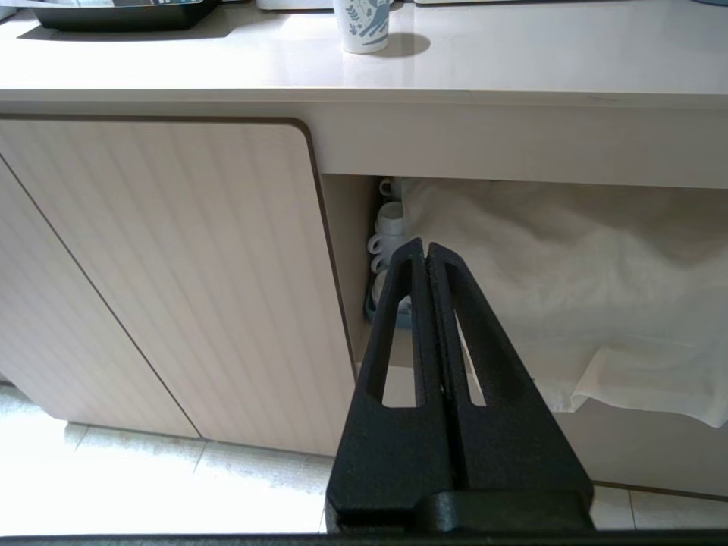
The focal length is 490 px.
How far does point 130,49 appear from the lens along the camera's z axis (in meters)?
0.62

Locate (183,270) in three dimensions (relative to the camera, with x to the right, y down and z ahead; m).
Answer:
(-0.261, -0.004, 0.729)

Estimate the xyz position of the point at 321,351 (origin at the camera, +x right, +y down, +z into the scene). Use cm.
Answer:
(-6.8, 12.7, 81.4)

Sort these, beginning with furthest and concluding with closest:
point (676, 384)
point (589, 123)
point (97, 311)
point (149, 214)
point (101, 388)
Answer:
1. point (101, 388)
2. point (97, 311)
3. point (676, 384)
4. point (149, 214)
5. point (589, 123)

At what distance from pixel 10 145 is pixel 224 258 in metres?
0.28

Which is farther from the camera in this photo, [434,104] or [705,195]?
[705,195]

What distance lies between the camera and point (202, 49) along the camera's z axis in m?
0.60

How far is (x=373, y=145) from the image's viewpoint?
535 millimetres

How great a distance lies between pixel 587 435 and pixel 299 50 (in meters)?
0.79

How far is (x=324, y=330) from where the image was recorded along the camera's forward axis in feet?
2.53

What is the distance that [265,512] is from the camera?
1.09 meters

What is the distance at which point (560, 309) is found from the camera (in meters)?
0.77

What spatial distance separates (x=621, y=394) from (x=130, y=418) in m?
1.04

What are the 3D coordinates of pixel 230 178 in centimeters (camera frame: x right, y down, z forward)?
(-15.5, -11.1, 58.8)

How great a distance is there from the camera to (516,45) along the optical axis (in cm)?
53.0

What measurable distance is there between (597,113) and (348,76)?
0.25 metres

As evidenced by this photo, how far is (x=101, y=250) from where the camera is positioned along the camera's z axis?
0.73m

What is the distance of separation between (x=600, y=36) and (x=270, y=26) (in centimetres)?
39.5

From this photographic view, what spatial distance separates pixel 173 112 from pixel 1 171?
0.28 metres

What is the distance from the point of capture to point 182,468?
3.863ft

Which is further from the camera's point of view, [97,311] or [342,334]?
[97,311]

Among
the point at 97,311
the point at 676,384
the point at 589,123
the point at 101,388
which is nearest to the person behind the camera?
the point at 589,123

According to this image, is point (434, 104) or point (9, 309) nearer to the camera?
point (434, 104)
